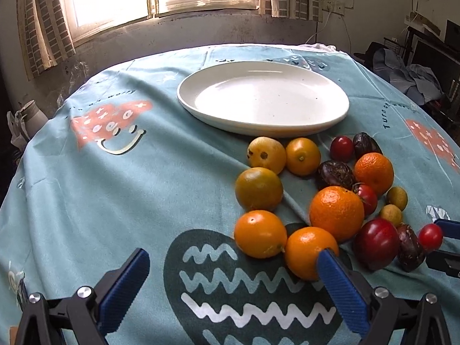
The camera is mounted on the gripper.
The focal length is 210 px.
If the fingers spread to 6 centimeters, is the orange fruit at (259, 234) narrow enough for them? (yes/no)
Yes.
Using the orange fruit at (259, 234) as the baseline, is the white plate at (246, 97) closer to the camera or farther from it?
farther
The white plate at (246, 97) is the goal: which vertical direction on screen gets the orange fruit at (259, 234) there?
up
